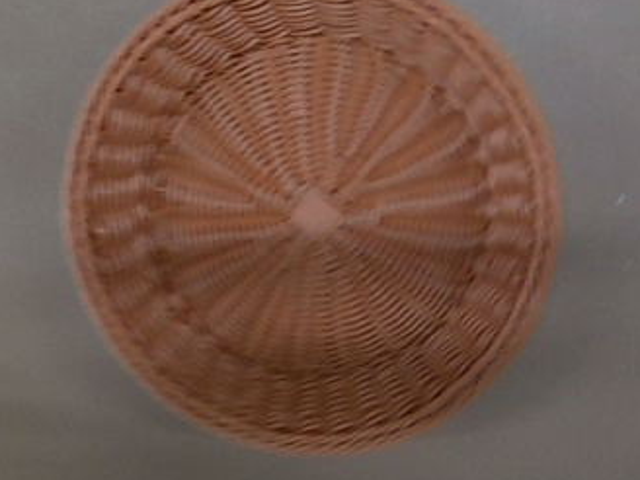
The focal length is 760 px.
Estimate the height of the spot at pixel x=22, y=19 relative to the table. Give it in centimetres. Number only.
0.0
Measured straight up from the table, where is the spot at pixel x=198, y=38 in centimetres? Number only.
3.7
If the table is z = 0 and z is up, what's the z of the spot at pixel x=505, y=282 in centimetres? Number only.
4.2
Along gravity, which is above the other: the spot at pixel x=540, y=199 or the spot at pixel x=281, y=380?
spot at pixel x=540, y=199
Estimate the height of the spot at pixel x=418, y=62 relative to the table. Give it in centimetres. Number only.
1.5
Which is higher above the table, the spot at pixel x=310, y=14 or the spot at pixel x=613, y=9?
spot at pixel x=310, y=14
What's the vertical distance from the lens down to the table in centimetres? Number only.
49.4
